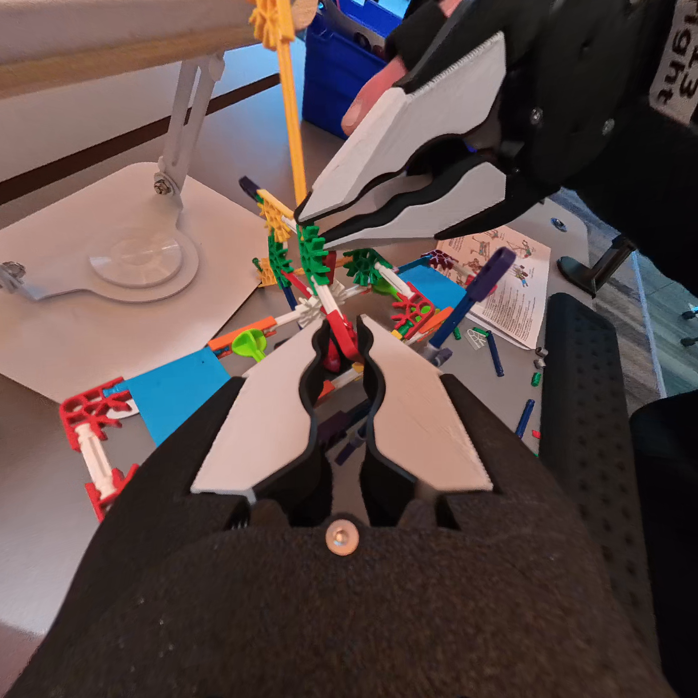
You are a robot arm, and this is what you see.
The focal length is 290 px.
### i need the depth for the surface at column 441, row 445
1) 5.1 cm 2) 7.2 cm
2

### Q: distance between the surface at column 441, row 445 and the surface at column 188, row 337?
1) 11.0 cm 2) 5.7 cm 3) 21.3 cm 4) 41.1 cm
3

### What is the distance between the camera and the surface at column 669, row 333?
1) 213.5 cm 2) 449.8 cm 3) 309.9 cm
1

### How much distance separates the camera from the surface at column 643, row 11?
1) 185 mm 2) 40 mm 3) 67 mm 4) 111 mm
4

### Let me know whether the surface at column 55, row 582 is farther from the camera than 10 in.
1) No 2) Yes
1

